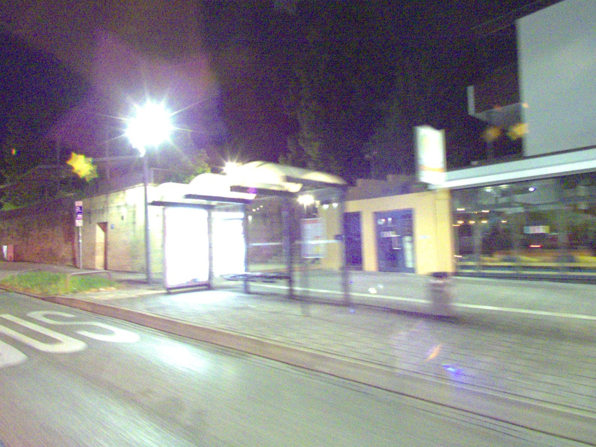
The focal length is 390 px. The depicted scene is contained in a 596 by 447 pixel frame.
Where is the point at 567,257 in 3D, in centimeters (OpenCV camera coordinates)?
(725, 88, 1081)

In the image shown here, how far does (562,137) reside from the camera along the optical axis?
1379 centimetres

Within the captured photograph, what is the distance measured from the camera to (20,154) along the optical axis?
46930mm

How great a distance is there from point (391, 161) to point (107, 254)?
1525 centimetres

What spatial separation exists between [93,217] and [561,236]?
19.0 metres

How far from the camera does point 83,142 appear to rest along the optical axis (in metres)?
49.8

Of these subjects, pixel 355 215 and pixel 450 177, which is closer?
pixel 450 177

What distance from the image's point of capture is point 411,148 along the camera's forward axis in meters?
21.1

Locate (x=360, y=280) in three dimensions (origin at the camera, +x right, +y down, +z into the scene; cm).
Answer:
(191, 172, 1212)

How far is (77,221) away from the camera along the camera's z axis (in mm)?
18403

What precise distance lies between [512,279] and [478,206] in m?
2.28

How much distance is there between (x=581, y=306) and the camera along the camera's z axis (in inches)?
294

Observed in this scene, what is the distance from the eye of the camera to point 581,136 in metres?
13.4

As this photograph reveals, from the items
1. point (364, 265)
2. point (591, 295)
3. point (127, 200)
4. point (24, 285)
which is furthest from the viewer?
point (127, 200)

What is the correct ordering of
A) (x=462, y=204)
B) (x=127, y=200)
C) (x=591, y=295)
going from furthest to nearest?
1. (x=127, y=200)
2. (x=462, y=204)
3. (x=591, y=295)

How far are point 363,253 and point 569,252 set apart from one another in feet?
24.2

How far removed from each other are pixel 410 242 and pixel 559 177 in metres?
4.66

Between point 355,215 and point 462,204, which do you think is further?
point 355,215

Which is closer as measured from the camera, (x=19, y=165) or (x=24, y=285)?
(x=24, y=285)

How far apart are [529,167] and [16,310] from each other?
13035mm

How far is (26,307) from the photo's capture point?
8.74 metres

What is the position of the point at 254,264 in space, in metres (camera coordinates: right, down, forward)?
(-2.02, 1.88, 18.17)

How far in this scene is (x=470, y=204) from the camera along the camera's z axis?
13.5 meters
